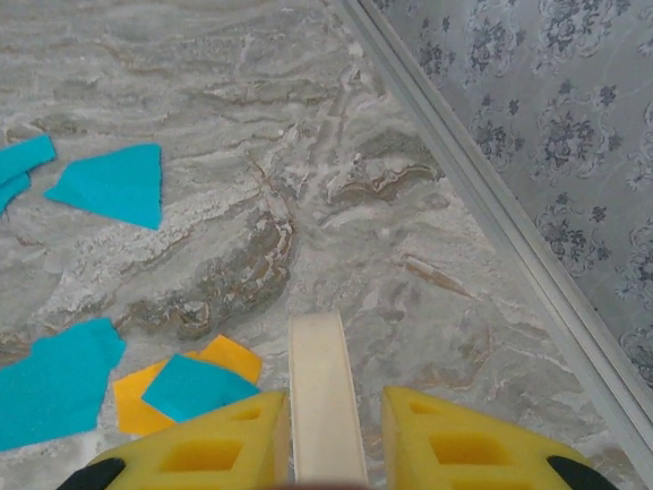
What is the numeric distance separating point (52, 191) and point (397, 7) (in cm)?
38.5

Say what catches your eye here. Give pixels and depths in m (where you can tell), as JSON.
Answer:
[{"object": "paper scraps", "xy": [113, 187], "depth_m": 0.306}, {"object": "table", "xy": [304, 142], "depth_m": 0.346}, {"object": "cream handle", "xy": [323, 378]}]

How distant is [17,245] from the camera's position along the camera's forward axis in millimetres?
278

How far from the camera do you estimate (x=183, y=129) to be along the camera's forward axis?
1.109 ft

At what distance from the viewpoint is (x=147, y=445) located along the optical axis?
0.229 feet

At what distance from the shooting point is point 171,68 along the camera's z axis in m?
0.367

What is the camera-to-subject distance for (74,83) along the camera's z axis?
347 millimetres

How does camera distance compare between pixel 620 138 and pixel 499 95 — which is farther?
pixel 499 95

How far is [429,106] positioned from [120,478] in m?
0.396

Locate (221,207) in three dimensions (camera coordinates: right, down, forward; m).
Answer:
(-0.073, -0.026, 0.309)

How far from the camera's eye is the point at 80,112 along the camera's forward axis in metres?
0.334

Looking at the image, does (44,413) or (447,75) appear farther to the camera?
(447,75)

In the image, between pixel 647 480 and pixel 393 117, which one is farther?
pixel 393 117

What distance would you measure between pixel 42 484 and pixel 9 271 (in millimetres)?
127

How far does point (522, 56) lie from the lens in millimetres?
342

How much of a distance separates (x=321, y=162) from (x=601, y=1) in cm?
21.3

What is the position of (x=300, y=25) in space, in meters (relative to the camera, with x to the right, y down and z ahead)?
(-0.025, -0.207, 0.414)

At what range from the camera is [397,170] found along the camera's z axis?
34.4 centimetres
